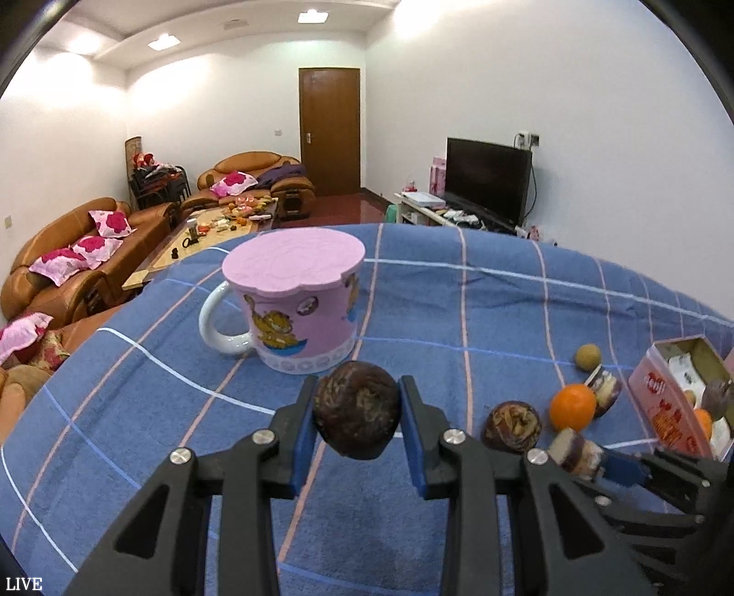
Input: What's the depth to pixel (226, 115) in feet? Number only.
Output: 9.4
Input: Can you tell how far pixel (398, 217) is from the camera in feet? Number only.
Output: 7.6
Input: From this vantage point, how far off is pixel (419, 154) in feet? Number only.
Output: 7.9
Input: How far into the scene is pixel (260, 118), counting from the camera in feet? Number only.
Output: 10.0
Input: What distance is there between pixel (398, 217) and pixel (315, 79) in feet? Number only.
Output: 9.0
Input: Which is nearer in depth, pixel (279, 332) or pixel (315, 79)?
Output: pixel (279, 332)
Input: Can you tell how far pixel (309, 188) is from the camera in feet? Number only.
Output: 9.5
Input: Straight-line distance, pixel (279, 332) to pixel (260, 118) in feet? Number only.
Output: 13.7
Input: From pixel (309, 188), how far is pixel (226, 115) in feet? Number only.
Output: 6.1
